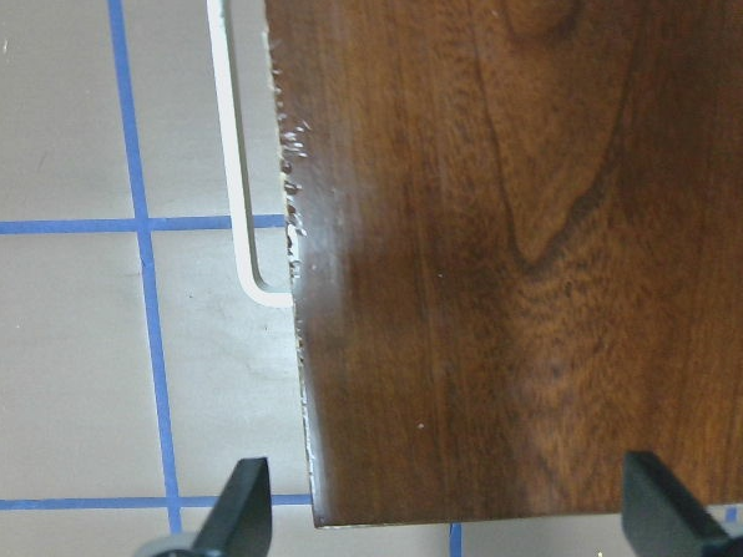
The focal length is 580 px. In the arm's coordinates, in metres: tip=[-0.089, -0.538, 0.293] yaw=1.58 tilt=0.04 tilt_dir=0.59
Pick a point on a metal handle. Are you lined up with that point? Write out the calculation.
Metal handle: pixel (259, 289)
Spot straight below the gripper: (423, 365)
Gap right in the image ≈ -0.081 m
Gap up in the image ≈ 0.024 m
Image right, in the arm's axes = (cos(yaw), sin(yaw)) = (cos(1.58), sin(1.58)) = (-0.009, 1.000)
Image up, in the arm's axes = (-sin(yaw), cos(yaw)) = (-1.000, -0.009)
Move = gap right × image right + gap up × image up = -0.081 × (-0.009, 1.000) + 0.024 × (-1.000, -0.009) = (-0.023, -0.081) m
Goal = tip + move = (-0.089, -0.538) + (-0.023, -0.081) = (-0.112, -0.619) m
Length of the move = √((-0.023)² + (-0.081)²) = 0.084 m
Lined up (within 0.02 m)? 0.084 ≥ 0.02, so no
